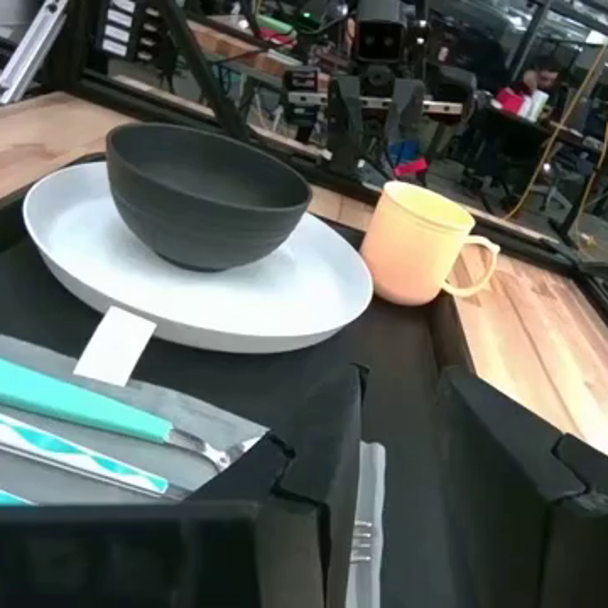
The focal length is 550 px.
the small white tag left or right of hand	Left.
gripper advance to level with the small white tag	165 mm.
